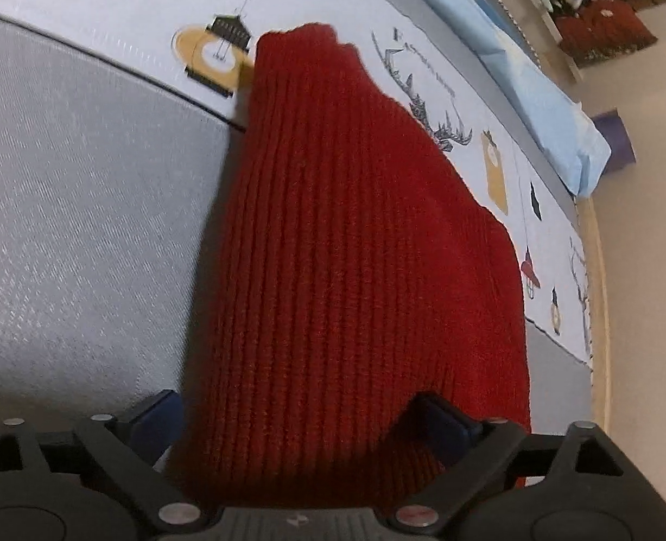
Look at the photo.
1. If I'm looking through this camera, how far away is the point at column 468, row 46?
613 millimetres from the camera.
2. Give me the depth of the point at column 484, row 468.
74 millimetres or so.
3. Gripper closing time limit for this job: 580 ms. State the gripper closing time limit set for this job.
580 ms
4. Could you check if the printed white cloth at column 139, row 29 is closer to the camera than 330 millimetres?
yes
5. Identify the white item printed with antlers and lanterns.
It looks like a printed white cloth, perhaps a table runner.
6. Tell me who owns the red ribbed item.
The photo doesn't show who owns the red ribbed item, so I can't tell.
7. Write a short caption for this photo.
A red ribbed knit item lies on a grey surface beside a white printed cloth, in front of a gripper.
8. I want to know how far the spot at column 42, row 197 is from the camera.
About 158 millimetres.
